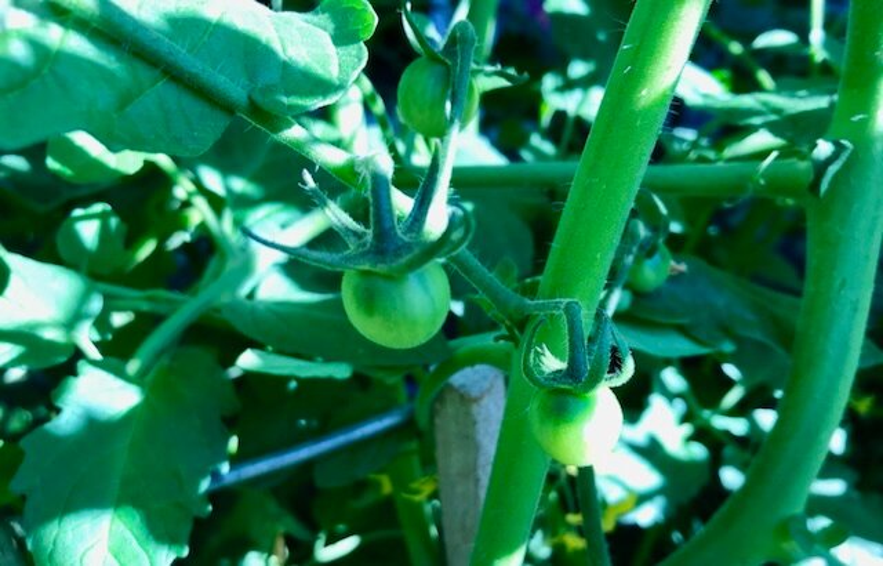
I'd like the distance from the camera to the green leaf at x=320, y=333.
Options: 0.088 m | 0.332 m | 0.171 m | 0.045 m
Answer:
0.332 m
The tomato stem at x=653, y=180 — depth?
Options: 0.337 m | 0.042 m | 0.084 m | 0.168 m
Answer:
0.337 m
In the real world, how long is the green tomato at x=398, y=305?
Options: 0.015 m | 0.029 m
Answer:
0.015 m
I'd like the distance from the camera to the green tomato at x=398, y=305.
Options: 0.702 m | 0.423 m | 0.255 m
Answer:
0.255 m
